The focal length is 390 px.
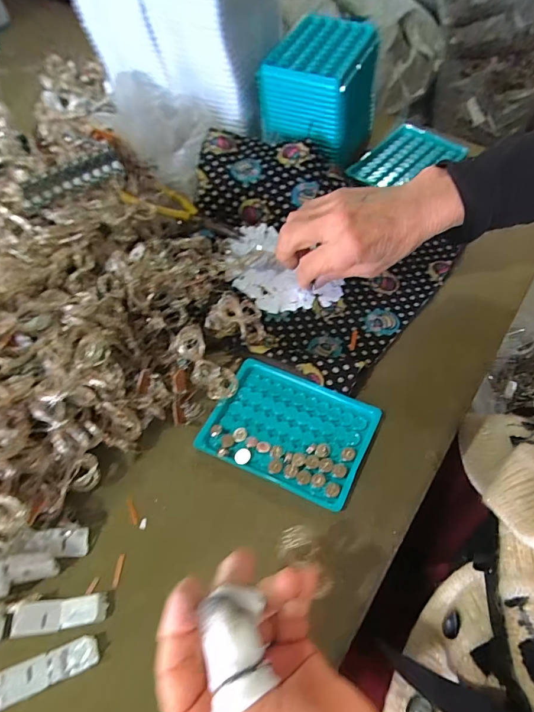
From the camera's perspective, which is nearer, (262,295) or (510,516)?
(510,516)

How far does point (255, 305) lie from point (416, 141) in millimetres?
319

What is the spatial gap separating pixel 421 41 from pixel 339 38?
124.1 cm

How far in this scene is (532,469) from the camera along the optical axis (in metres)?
0.230

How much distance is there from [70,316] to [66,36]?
2.219 ft

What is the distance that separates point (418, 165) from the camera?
0.494 metres

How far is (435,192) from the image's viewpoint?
335 millimetres

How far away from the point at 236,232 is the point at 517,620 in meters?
0.420

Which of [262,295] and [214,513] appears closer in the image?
[214,513]

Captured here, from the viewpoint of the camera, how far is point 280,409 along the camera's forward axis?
0.337 metres

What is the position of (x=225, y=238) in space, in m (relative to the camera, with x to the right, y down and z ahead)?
(-0.039, -0.117, 0.445)

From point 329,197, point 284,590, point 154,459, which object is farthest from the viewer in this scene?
point 329,197

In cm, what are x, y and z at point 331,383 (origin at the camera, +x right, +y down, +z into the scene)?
(5.8, 2.8, 33.5)

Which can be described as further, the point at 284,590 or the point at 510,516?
the point at 510,516

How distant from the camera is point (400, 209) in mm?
336

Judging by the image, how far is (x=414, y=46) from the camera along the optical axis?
138.7cm

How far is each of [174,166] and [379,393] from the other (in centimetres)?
34.3

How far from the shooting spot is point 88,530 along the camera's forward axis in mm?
297

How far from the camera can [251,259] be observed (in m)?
0.422

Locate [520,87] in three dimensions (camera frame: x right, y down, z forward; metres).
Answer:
(0.807, -0.825, 1.270)

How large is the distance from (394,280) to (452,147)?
0.221 meters

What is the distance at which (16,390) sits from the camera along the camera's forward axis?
27.5 cm

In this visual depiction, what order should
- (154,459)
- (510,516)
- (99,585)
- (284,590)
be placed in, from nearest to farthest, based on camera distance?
(284,590) < (510,516) < (99,585) < (154,459)
